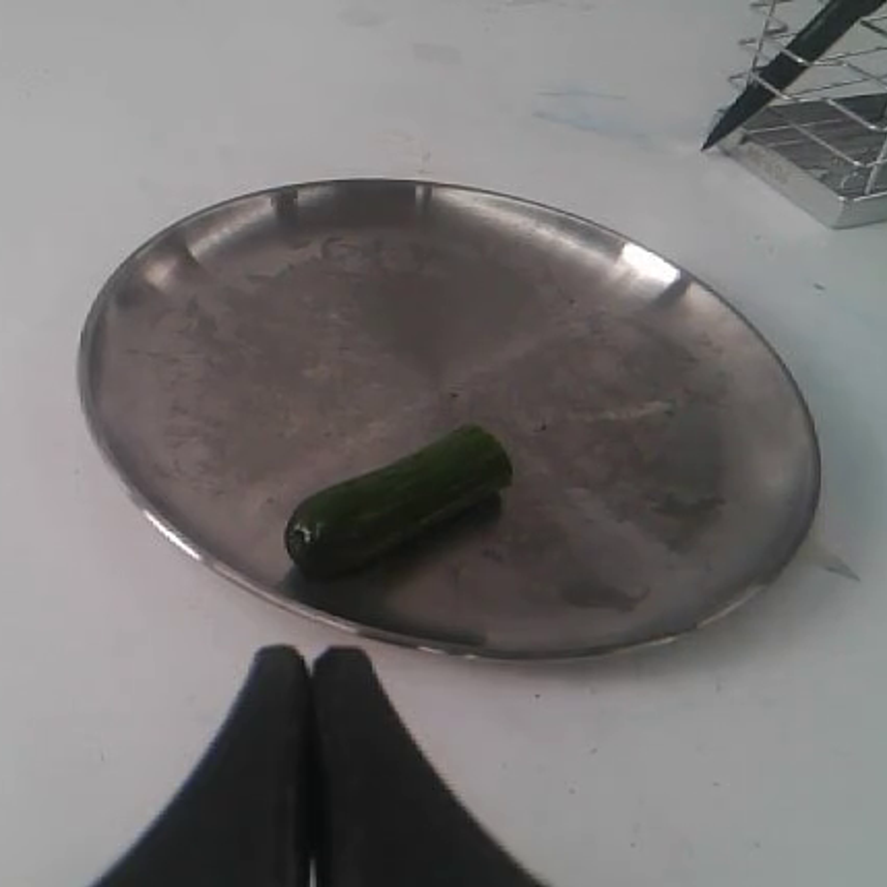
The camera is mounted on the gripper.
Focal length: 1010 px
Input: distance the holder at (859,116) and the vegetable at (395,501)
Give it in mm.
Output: 455 mm.
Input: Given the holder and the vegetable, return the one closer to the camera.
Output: The vegetable.
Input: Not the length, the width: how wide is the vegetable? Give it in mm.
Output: 27 mm.
